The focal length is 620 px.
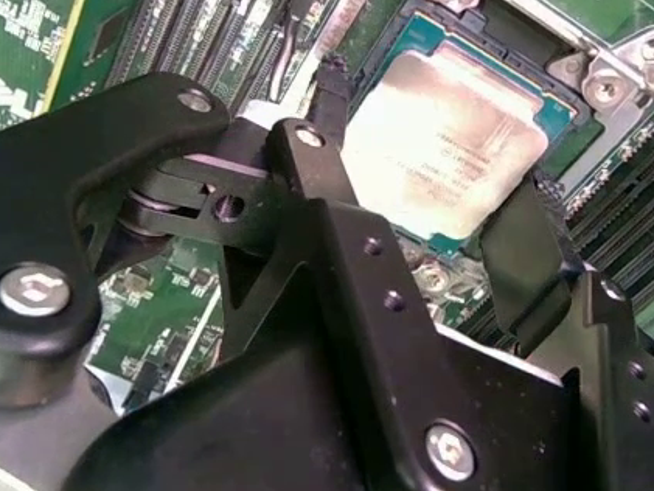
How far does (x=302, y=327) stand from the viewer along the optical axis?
0.261 feet

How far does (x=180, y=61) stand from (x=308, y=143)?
0.182ft

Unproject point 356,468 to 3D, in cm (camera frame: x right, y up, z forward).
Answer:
(0.3, -2.3, 6.5)

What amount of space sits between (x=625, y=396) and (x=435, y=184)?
0.08m

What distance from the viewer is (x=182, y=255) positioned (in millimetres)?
190

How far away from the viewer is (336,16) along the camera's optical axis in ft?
0.45

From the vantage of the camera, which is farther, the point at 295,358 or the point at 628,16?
the point at 628,16

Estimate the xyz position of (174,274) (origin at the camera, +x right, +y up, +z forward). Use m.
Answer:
(-0.046, -0.008, 0.195)

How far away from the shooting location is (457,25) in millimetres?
130

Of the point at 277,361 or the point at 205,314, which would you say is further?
the point at 205,314

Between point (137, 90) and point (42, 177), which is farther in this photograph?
point (137, 90)

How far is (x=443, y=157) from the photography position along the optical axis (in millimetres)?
146

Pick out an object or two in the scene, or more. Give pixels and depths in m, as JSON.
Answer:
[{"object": "cpu", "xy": [451, 146], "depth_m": 0.144}]

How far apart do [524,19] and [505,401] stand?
8.8 centimetres

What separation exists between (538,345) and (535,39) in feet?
0.23

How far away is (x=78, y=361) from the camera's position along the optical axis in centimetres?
6.5

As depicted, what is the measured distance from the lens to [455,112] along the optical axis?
5.45 inches

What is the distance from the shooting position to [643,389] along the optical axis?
0.09 metres
